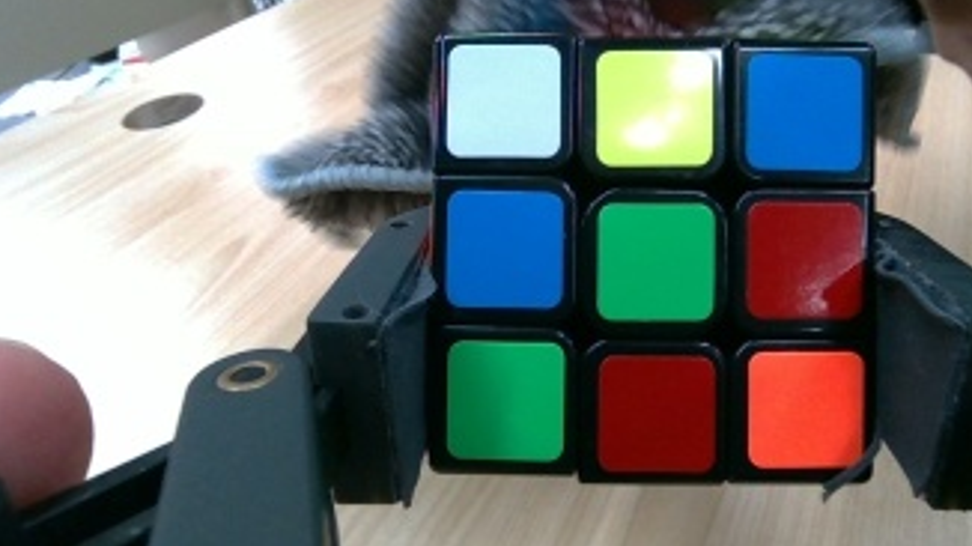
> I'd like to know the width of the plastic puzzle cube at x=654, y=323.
I'd say 60 mm.
